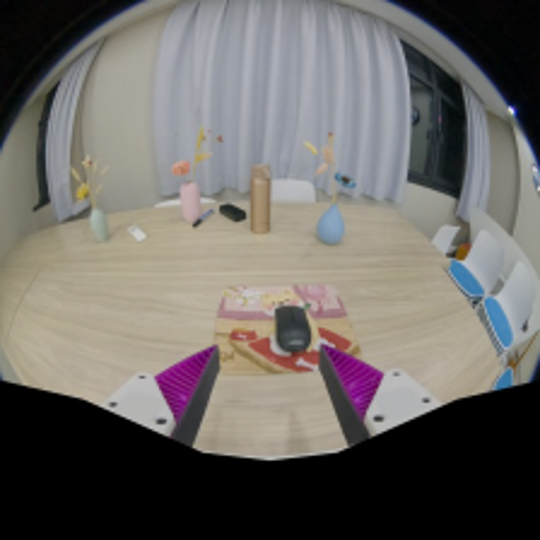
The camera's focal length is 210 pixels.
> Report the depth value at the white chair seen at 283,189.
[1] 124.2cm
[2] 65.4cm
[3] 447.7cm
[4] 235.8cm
[1]
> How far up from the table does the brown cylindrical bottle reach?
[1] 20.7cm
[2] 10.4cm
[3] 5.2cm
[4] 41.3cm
[1]
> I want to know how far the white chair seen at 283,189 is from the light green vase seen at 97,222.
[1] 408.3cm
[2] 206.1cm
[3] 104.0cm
[3]
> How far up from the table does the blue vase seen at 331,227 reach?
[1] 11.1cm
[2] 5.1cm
[1]
